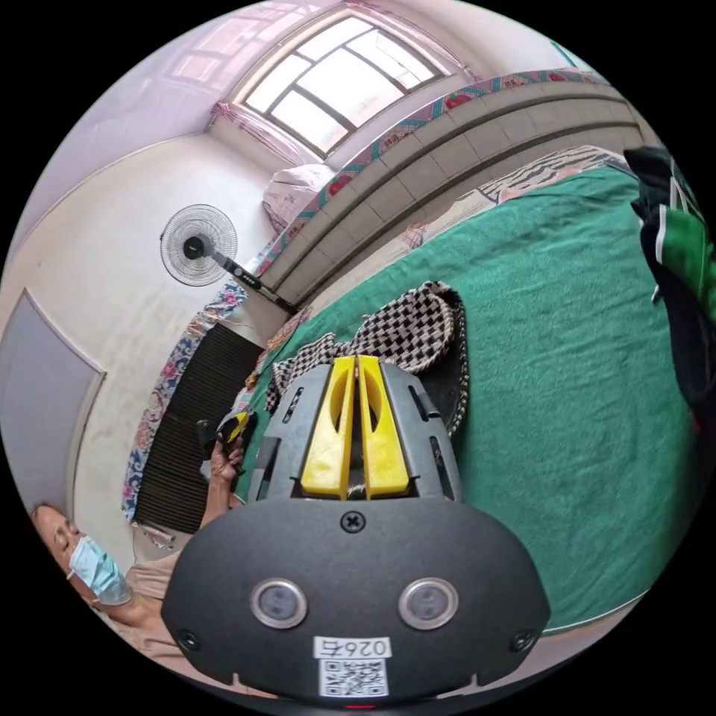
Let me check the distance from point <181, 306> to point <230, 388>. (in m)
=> 1.266 m
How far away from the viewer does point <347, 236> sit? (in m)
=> 2.238 m
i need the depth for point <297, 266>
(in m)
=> 2.671 m
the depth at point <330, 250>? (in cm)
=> 242.1 cm
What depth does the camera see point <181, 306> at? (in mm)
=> 2020 mm
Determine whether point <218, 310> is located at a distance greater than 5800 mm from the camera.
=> no
